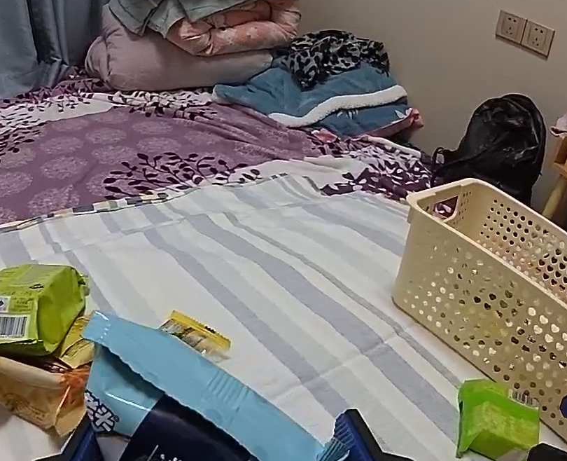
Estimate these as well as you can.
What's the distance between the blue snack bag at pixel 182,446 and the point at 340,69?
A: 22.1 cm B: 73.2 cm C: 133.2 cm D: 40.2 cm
C
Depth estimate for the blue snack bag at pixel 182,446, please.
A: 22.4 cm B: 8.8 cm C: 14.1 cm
B
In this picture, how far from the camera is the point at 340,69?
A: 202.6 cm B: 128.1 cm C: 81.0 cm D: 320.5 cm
B
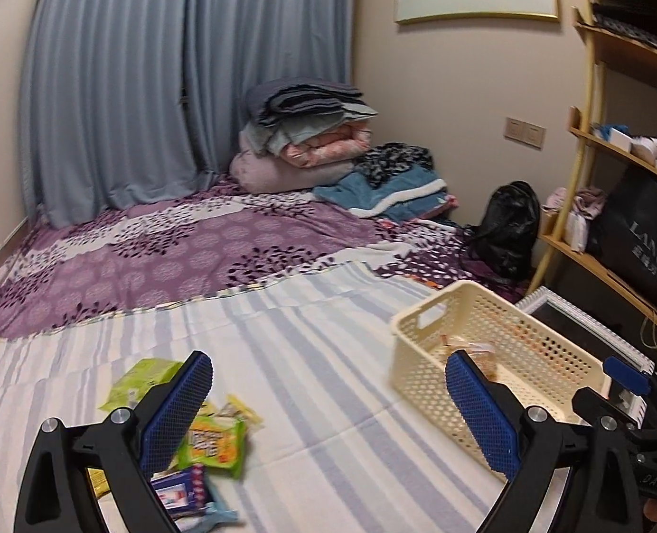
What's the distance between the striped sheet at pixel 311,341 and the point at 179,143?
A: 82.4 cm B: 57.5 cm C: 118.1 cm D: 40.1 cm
C
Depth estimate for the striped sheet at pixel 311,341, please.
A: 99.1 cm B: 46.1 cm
B
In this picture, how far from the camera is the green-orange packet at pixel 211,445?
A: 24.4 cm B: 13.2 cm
A
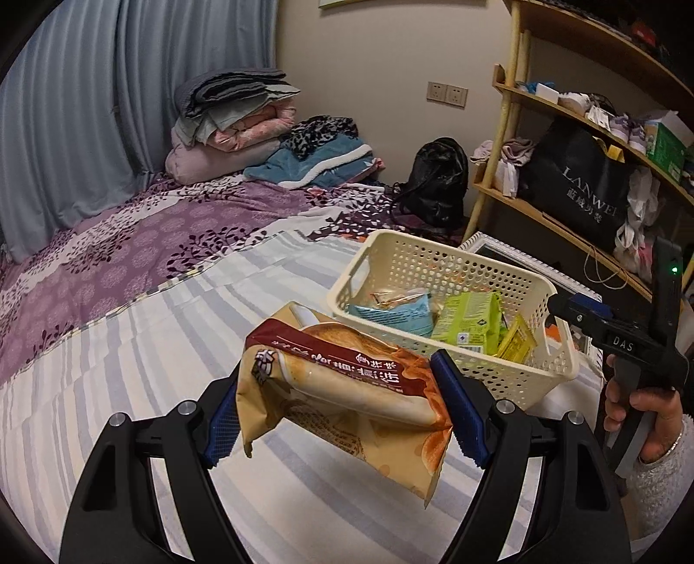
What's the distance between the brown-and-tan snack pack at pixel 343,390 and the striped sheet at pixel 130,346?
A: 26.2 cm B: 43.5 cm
B
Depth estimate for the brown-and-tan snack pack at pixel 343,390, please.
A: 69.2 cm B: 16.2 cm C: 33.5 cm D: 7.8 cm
D
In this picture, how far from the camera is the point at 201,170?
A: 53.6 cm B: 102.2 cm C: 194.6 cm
B
